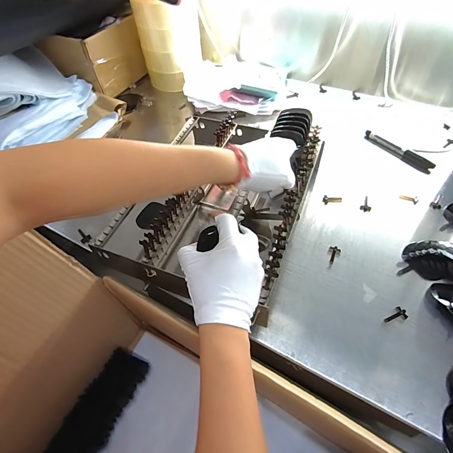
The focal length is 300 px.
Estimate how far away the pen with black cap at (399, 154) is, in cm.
54.9
